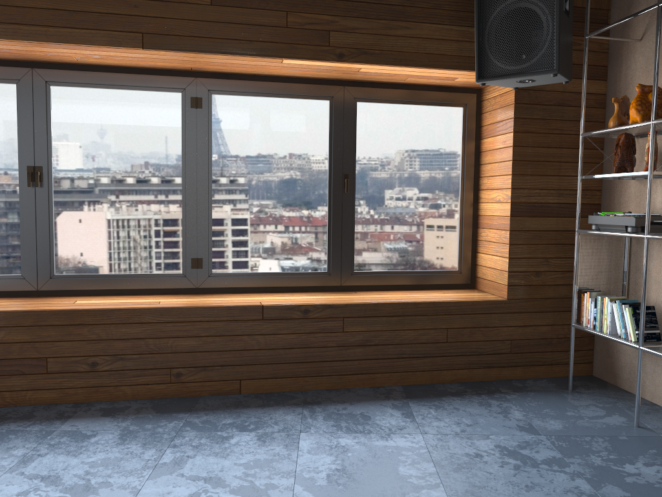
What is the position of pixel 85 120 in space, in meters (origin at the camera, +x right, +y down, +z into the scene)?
(-1.51, -0.78, 3.54)

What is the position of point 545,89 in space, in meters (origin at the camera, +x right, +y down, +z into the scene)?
(1.37, -1.00, 3.65)

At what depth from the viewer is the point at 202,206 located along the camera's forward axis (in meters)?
3.70

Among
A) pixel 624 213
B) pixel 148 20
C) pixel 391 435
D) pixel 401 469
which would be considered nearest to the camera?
pixel 401 469

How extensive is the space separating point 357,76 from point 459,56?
25.7 inches

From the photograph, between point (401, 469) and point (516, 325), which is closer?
point (401, 469)

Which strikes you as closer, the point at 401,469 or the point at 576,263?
the point at 401,469

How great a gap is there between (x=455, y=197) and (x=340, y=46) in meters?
1.37

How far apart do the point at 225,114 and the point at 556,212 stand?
2.24m

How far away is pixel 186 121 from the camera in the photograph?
364 centimetres

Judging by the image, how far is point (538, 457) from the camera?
8.51ft

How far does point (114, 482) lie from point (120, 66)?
2440mm

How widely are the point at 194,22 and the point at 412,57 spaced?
1.28m

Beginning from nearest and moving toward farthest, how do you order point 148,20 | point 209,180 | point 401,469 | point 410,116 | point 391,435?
point 401,469, point 391,435, point 148,20, point 209,180, point 410,116

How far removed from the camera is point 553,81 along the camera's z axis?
3.26 m

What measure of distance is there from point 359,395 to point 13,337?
1.96 m

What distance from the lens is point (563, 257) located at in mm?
3768

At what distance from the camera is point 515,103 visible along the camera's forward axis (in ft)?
11.8

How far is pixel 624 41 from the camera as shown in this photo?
3.57 meters

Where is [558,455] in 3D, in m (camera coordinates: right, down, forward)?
(1.04, 0.95, 2.61)

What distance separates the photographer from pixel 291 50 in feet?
10.8

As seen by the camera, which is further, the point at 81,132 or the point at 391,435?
the point at 81,132

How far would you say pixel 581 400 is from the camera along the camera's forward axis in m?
3.36
